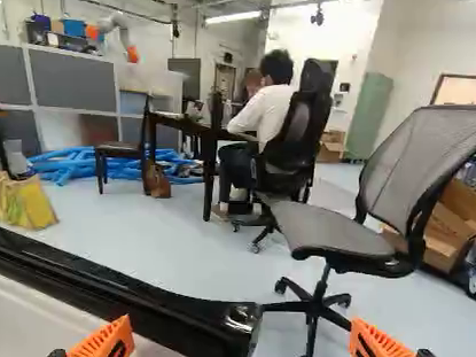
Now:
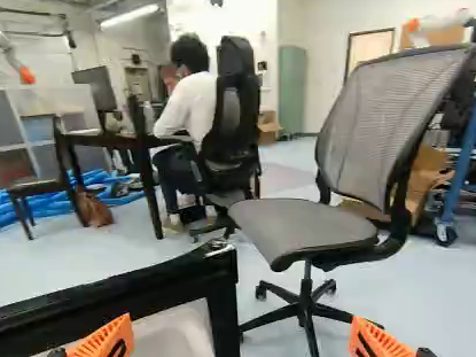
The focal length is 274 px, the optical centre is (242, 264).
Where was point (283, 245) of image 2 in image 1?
[309, 240]
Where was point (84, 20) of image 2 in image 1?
[192, 13]
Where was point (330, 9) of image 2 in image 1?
[428, 46]
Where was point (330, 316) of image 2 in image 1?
[335, 321]
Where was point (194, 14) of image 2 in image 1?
[293, 27]
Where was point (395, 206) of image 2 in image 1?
[413, 233]
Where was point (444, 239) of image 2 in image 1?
[474, 291]
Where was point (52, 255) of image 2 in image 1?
[114, 210]
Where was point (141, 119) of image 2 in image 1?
[219, 114]
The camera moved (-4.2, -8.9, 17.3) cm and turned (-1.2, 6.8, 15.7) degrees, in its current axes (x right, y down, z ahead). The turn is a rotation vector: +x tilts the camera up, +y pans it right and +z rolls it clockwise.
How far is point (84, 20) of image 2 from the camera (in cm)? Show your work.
In image 1: (192, 13)
Lens distortion: too large to triangulate
Depth by eye ≈ 652.7 cm
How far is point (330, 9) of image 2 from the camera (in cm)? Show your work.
In image 1: (428, 46)
Lens distortion: too large to triangulate
Depth by eye ≈ 583.8 cm
